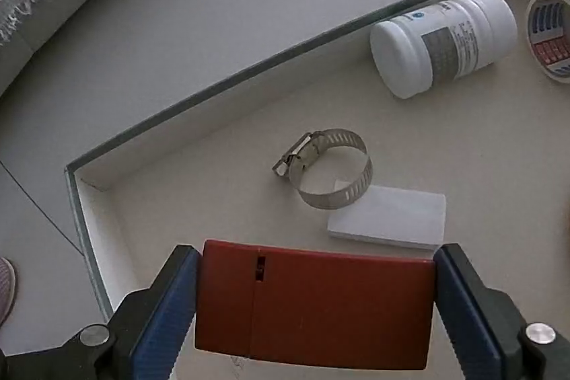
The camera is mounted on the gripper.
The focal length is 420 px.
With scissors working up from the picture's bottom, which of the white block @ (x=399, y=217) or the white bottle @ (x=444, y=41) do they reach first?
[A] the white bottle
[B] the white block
[B]

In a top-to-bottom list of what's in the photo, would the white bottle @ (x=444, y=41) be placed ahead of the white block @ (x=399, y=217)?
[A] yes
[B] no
[A]

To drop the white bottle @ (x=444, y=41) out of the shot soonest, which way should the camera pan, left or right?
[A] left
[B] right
[A]

